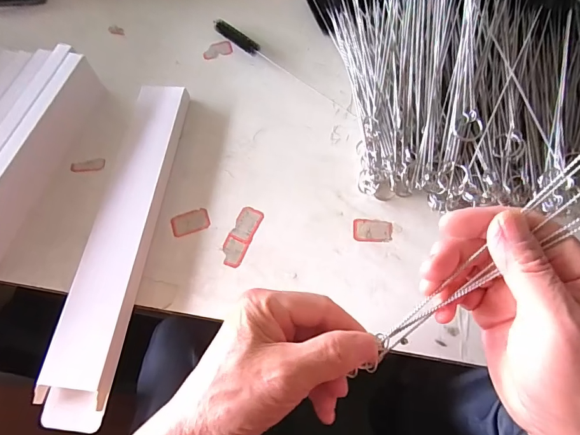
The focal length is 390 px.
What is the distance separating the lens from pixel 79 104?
413mm

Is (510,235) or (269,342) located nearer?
(510,235)

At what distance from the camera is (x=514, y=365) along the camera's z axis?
201mm

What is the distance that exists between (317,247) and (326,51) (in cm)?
24.5

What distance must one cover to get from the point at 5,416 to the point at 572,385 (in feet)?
1.78

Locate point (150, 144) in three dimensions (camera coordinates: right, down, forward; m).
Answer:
(-0.141, -0.073, 0.393)

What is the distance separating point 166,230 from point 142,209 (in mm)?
31

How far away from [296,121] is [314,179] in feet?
0.24

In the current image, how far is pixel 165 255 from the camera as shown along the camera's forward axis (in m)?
0.37

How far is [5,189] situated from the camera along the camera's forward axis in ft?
1.18

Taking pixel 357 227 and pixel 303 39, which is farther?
pixel 303 39

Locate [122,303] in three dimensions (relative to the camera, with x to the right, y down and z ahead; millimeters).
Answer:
(-143, 73, 333)

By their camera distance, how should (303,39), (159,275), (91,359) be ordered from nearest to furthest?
(91,359) → (159,275) → (303,39)

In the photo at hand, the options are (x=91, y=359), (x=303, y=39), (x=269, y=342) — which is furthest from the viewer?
(x=303, y=39)

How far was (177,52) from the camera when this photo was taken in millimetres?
478

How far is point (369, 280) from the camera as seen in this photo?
0.35 metres

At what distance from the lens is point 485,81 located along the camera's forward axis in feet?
1.21

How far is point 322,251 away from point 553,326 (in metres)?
0.21

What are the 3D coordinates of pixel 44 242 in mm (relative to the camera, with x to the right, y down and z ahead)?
(-247, 25, 392)

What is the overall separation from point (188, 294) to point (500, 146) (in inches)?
12.18

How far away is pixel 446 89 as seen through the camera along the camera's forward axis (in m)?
0.37

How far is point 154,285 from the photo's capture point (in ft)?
1.17

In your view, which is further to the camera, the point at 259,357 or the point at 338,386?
the point at 338,386
